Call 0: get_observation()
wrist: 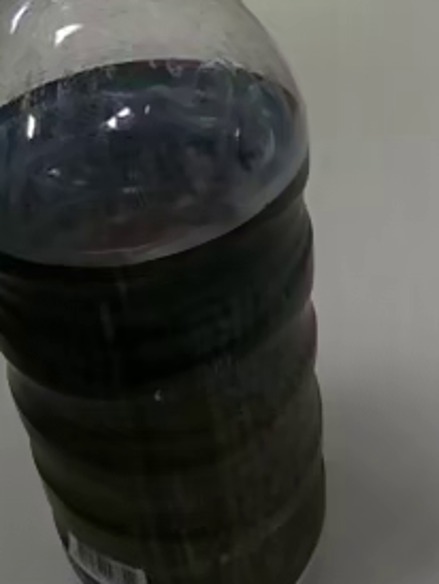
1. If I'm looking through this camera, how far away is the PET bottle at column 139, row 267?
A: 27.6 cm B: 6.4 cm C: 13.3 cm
C
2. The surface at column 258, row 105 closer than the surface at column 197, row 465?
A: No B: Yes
B
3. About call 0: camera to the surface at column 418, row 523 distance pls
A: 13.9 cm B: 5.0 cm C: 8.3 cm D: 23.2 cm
D
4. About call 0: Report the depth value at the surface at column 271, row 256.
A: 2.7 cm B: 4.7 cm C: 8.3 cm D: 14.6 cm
D
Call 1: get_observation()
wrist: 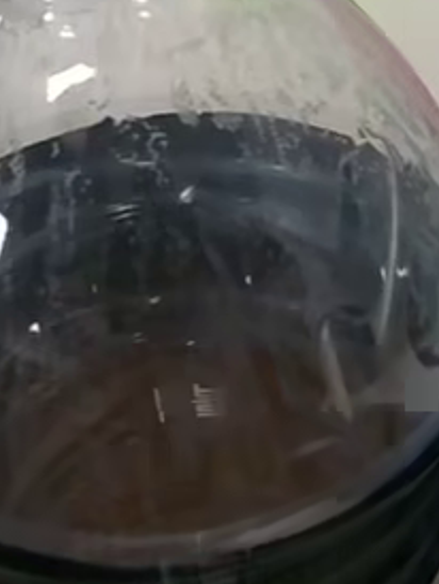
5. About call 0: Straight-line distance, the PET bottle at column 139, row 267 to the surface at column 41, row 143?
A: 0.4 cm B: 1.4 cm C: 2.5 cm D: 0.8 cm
C
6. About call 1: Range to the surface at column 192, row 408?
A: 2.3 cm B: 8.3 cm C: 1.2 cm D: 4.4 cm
B
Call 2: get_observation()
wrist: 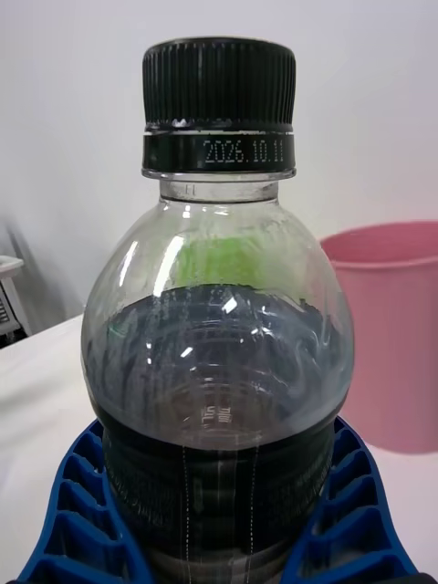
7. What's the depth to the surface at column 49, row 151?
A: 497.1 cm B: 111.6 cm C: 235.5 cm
B
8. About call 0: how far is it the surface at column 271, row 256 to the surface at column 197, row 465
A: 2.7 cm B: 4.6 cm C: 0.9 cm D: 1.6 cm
B
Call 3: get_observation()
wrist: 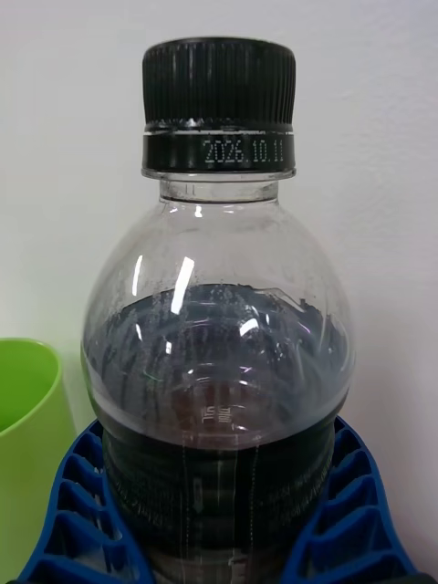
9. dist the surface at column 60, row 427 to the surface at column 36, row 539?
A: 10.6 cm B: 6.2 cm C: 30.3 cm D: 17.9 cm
A
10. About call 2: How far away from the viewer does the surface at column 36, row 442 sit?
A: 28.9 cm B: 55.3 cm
B
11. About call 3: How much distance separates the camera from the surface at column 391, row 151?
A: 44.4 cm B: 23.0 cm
B
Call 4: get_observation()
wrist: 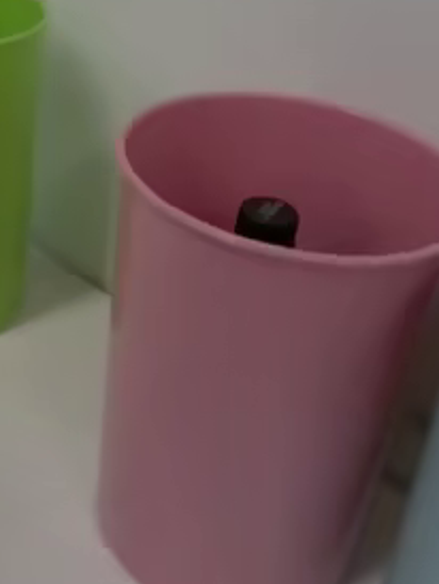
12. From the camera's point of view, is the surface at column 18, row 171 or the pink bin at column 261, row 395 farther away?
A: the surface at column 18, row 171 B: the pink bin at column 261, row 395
A
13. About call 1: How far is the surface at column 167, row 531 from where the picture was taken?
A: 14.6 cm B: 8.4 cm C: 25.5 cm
B
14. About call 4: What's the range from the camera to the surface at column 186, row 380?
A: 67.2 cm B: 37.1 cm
B
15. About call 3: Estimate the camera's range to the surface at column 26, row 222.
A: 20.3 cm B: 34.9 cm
B
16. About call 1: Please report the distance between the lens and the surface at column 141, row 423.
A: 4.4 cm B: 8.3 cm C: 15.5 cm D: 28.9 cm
B
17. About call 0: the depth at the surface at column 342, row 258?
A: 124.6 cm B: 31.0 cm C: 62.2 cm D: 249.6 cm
B
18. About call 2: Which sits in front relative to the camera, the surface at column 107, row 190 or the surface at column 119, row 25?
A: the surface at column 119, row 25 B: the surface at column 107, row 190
A
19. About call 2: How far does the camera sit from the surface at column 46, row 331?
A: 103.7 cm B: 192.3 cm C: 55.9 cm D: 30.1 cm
A
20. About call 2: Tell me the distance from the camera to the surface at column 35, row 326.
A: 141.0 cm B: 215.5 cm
B
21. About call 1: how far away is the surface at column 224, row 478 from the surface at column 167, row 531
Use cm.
0.7 cm
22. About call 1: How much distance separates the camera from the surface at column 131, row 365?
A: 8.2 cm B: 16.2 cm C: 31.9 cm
A
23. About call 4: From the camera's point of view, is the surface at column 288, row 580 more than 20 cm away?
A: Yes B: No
A
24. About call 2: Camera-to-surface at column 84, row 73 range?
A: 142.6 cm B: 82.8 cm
B
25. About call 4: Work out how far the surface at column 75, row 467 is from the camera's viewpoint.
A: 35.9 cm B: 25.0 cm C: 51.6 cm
C
